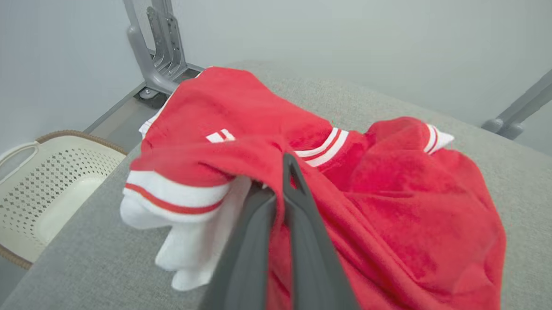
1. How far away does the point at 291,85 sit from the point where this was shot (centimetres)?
29.8
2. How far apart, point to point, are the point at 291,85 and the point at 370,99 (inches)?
4.2
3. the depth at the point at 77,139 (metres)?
0.521
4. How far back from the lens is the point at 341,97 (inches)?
11.6
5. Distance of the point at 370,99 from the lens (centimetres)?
30.1
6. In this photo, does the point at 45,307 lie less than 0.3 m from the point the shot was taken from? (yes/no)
yes
